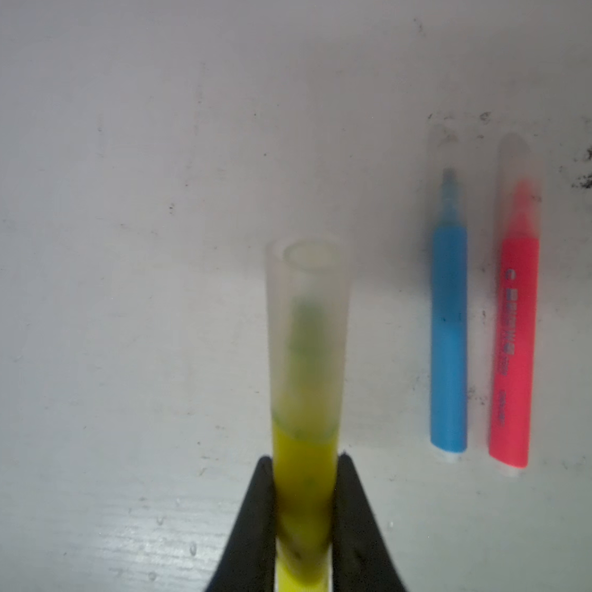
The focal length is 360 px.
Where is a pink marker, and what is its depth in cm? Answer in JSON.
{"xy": [519, 168], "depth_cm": 16.6}
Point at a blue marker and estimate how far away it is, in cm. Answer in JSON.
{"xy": [449, 375], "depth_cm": 15.6}
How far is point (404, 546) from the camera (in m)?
0.17
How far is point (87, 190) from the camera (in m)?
0.19
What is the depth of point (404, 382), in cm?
16.9
